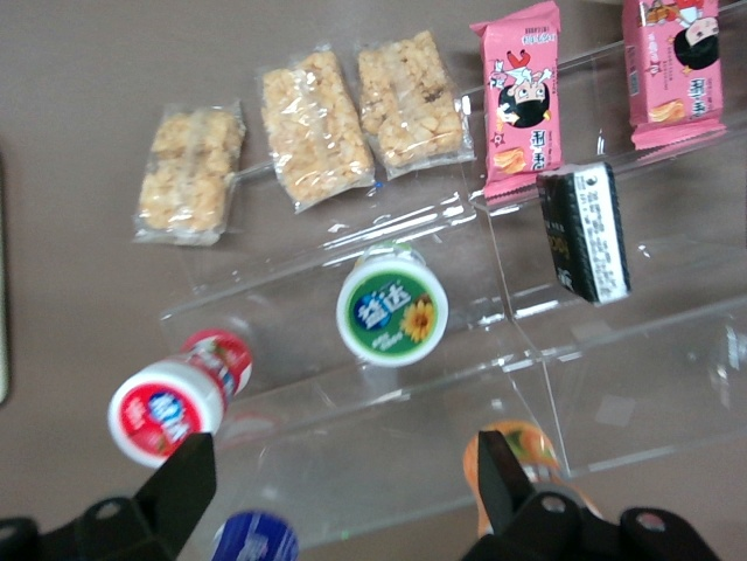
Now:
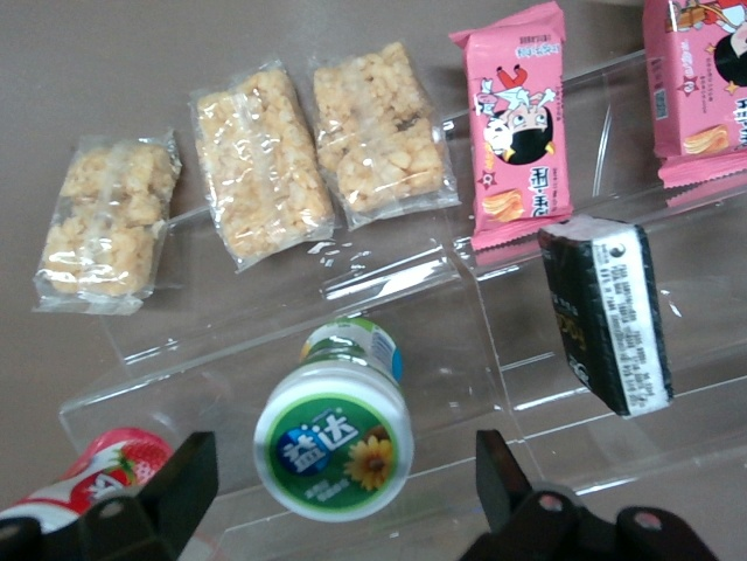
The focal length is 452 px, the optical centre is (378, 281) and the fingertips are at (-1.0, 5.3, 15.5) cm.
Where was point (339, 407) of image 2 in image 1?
[398, 280]
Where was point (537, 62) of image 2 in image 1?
[538, 48]
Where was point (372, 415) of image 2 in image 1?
[421, 286]
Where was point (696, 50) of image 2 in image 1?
[660, 41]
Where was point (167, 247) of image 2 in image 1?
[235, 195]
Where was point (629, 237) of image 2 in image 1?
[600, 171]
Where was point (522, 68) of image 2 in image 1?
[526, 52]
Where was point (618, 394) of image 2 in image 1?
[591, 287]
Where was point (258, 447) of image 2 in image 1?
[340, 309]
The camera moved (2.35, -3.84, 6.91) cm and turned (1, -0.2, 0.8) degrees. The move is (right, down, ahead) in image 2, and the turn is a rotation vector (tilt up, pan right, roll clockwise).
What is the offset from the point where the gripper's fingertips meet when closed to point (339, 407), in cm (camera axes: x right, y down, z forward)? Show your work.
In image 1: (398, 280)
Lens distortion: small
Without the rotation = (398, 280) rotated by (-1, 0.2, -0.8) degrees = (400, 288)
Shift in y = 288 - 407 = -119 px
Pixels from centre = 288 - 281 = 7 px
Depth = (focal length · move down - pixels from centre · move ahead) / shift = (452 · (-3.84) - 7 · 6.91) / (-119) = (-1735.68 - 48.37) / (-119) = -1784.05 / (-119) = 15.0 cm
Right of the camera = (x - centre x) · depth / focal length = (339 - 378) · 15.0 / 452 = -1.3 cm
Down from the camera = (y - centre y) · depth / focal length = (407 - 281) · 15.0 / 452 = 4.2 cm
From the fingertips = (right, down, depth) - fingertips = (-1.3, 4.2, 15.0) - (-1.0, 5.3, 15.5) = (-0.3, -1.1, -0.5) cm
Would closing now pinch that exact spot? maybe
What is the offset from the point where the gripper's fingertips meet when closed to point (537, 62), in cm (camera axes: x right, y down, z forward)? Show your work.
In image 1: (538, 48)
Lens distortion: small
Without the rotation = (538, 48) rotated by (-1, 0.2, -0.8) degrees = (535, 55)
Shift in y = 55 - 62 = -7 px, too small to triangulate
Depth ≈ 22.4 cm
Right of the camera ≈ 8.0 cm
Down from the camera ≈ -11.0 cm
From the fingertips = (right, down, depth) - fingertips = (8.0, -11.0, 22.4) - (-1.0, 5.3, 15.5) = (9.0, -16.3, 6.9) cm
Would closing now pinch that exact spot? no
